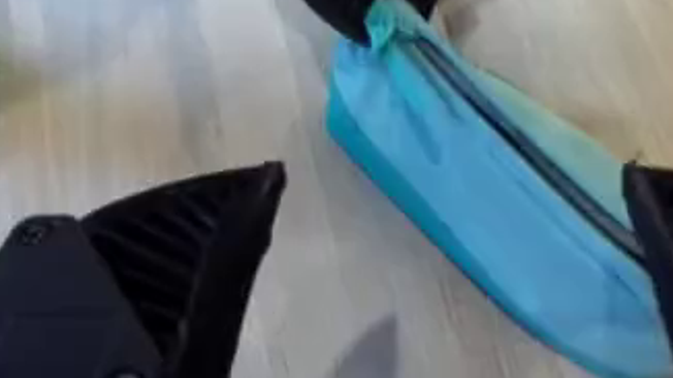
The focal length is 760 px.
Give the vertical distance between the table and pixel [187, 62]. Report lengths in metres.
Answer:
around 0.000 m
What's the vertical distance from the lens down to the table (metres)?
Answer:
around 0.390 m
